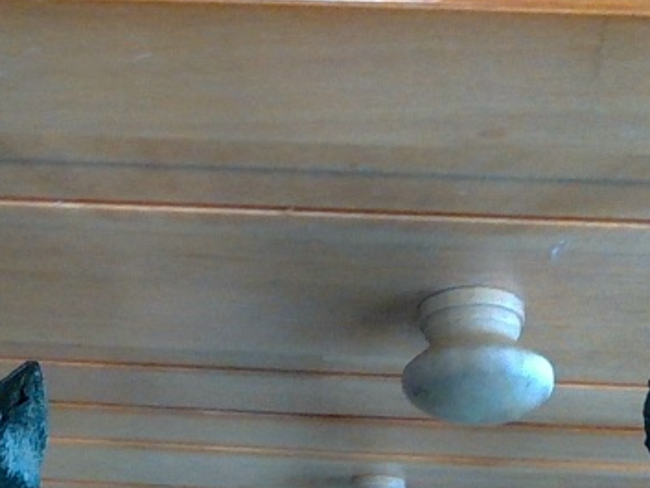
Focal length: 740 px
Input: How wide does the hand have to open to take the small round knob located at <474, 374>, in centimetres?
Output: around 1.9cm
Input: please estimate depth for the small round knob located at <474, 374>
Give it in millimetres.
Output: around 115mm
